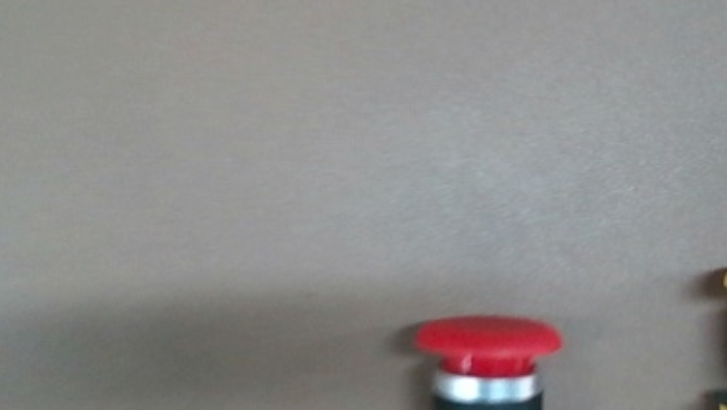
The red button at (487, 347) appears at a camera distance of 18.2 cm.
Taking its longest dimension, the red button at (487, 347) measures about 3.5 cm.
